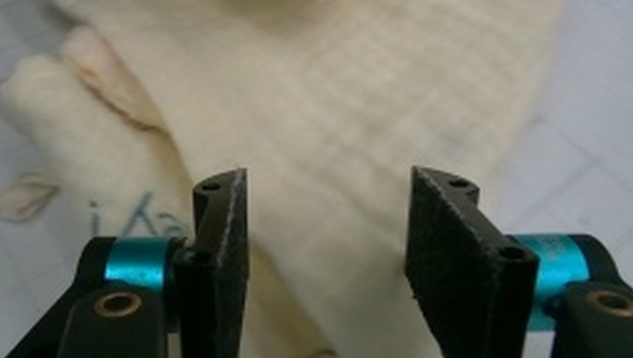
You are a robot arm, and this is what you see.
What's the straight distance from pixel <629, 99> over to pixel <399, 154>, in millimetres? 88 mm
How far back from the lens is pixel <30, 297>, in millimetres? I'd estimate 121 mm.
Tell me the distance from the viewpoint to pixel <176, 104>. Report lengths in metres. Around 0.125 m.
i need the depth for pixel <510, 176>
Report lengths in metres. Looks like 0.152 m.
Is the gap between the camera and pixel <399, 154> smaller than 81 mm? No.
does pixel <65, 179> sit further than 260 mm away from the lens No.
